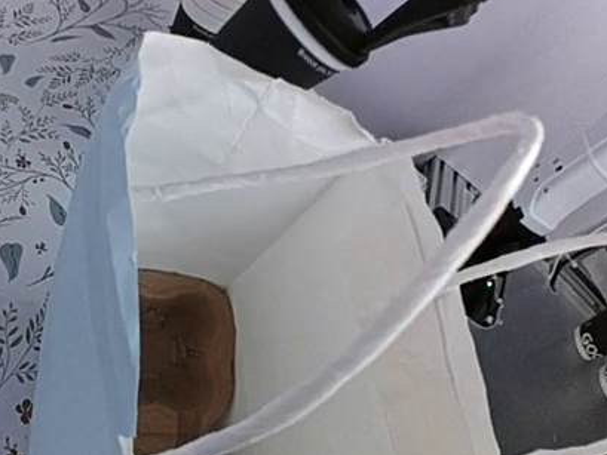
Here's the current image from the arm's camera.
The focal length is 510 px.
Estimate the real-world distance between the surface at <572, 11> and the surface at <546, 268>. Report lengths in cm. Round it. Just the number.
44
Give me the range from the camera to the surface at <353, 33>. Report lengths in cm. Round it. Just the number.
29
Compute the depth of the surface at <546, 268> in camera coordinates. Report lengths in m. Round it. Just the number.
0.81
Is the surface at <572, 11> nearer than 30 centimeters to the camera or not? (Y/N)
N
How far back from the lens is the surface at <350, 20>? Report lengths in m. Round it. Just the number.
0.29
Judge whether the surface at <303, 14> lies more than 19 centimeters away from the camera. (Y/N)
Y
